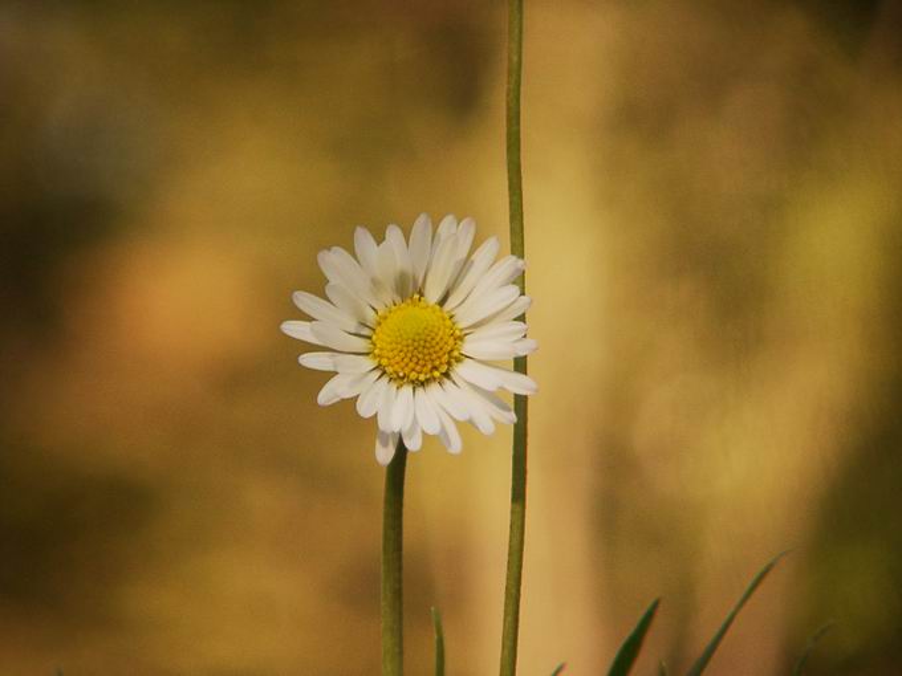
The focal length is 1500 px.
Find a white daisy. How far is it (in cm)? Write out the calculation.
Position in the image: (419, 333)
Edge pixels: (319, 261), (528, 394)
Apparent size = sqrt((528 - 319)^2 + (394 - 261)^2) = 248 px
Actual size: about 2.2 cm
Distance from the camera = focal length * actual size / apparent size = 1500 * 2.2 / 248 = 13.3 cm
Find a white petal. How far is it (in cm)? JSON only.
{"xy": [495, 378], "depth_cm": 13.0}
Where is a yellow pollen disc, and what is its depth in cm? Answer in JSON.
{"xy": [415, 342], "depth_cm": 13.3}
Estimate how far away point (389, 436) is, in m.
0.129
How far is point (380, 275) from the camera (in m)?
0.135
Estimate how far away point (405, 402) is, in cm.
13.1
